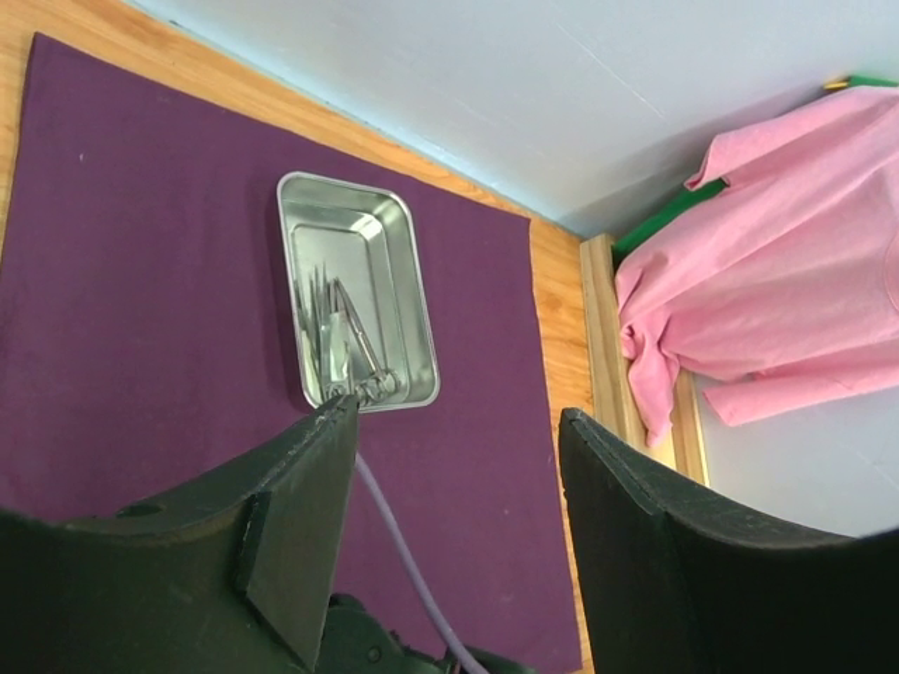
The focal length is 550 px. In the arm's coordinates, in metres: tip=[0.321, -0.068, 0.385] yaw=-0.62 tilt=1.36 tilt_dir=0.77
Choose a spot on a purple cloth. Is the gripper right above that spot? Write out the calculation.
Purple cloth: pixel (142, 281)
Going straight down, the gripper lands at: (137, 510)
Gap right in the image ≈ -0.040 m
Gap up in the image ≈ 0.179 m
Image right, in the arm's axes = (cos(yaw), sin(yaw)) = (cos(-0.62), sin(-0.62)) = (0.814, -0.581)
Image up, in the arm's axes = (-sin(yaw), cos(yaw)) = (0.581, 0.814)
Move = gap right × image right + gap up × image up = -0.040 × (0.814, -0.581) + 0.179 × (0.581, 0.814) = (0.071, 0.169) m
Target = tip + move = (0.321, -0.068) + (0.071, 0.169) = (0.392, 0.101) m
Distance to move = √(0.071² + 0.169²) = 0.183 m
Lined up (within 0.02 m)? 0.183 ≥ 0.02, so no
